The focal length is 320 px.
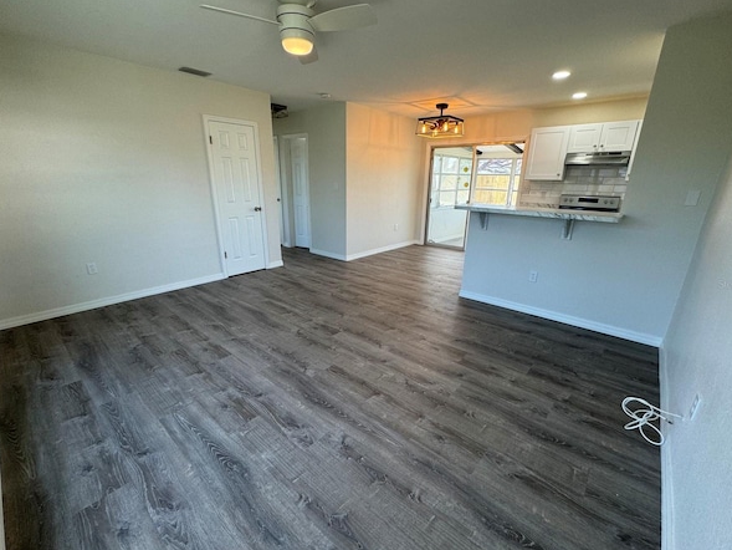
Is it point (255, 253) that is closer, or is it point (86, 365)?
point (86, 365)

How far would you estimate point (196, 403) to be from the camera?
2019 mm

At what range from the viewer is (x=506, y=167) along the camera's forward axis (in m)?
5.79

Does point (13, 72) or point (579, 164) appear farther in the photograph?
point (579, 164)

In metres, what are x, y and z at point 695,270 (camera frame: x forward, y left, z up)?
(2.26, -2.36, 0.03)

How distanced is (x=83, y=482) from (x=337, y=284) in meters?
3.14

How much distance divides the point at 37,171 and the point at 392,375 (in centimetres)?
370

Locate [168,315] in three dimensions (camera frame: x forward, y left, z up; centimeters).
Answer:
(329, 205, -42)

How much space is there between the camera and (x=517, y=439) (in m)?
1.76

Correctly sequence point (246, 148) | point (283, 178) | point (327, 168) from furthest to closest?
point (283, 178)
point (327, 168)
point (246, 148)

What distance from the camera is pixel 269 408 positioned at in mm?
1982

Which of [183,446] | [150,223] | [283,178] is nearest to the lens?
[183,446]

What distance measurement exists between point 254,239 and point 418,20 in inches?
136

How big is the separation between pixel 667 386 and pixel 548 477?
1253 mm

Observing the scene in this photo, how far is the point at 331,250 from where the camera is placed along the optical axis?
227 inches

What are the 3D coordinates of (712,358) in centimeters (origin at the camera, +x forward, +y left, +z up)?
(132, -147, -36)

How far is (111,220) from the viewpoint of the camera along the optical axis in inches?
135

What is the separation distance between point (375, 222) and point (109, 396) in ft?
15.4

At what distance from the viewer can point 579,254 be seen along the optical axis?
9.93 feet

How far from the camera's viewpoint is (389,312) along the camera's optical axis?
3.46m

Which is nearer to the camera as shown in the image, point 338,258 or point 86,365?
point 86,365

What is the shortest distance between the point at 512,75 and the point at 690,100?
5.16ft

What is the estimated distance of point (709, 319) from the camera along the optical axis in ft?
5.05
